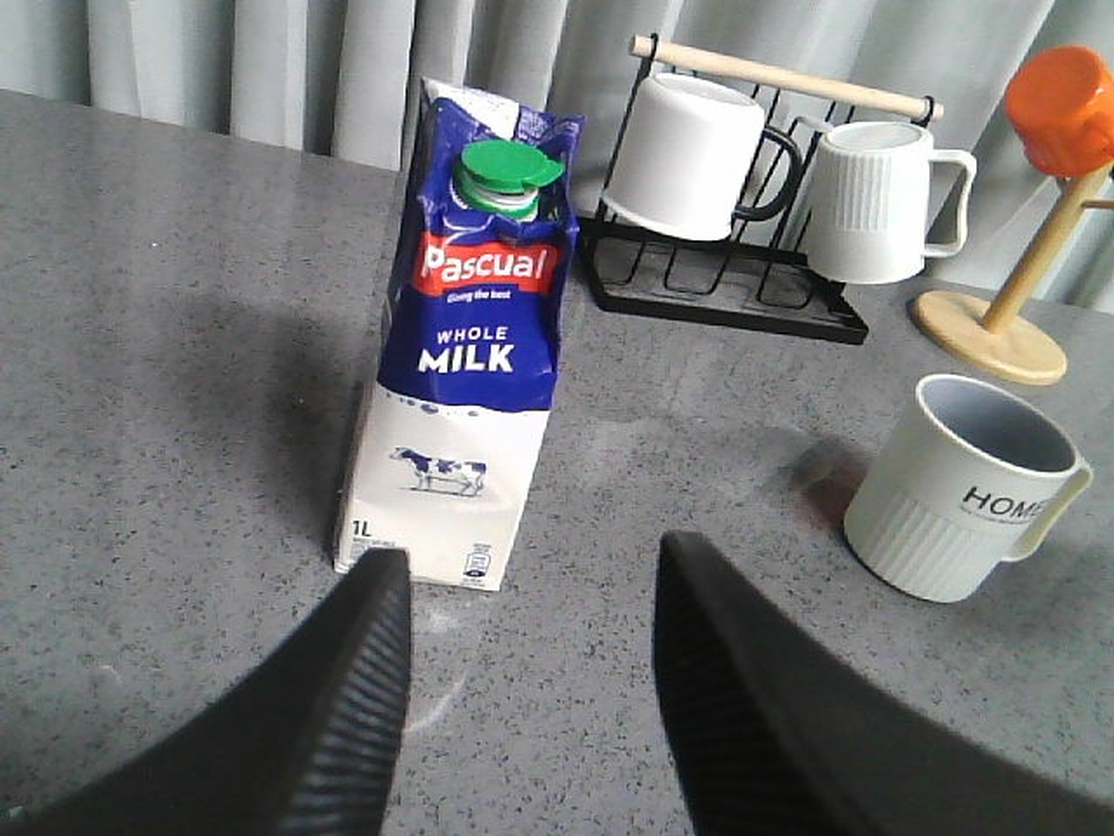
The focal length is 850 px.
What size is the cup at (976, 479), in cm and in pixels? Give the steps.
Real size: about 12.1 cm
Edges: (912, 594), (1021, 402)
Size in pixels = sqrt((1021 - 912)^2 + (594 - 402)^2) = 221 px
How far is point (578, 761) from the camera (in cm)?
33.1
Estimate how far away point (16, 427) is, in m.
0.394
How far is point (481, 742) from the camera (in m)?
0.327
